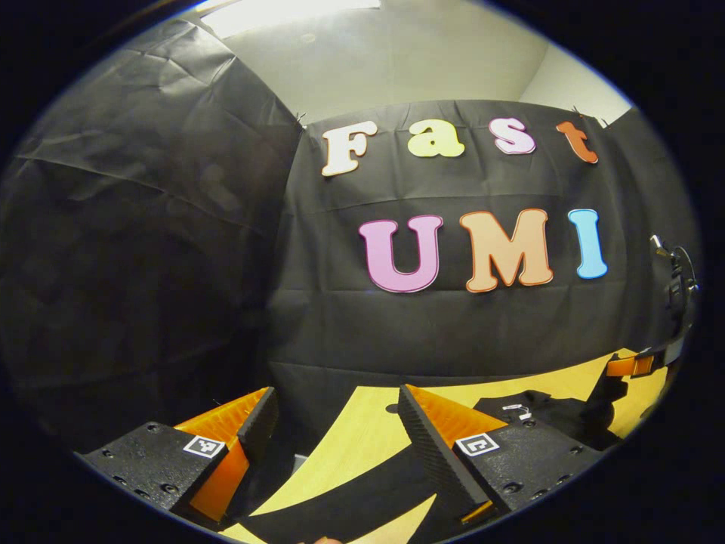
depth from camera for point <507, 159> 683 mm or so.
depth from camera for point <482, 377> 701 mm or so.
depth from camera for point <304, 280> 947 mm or so.
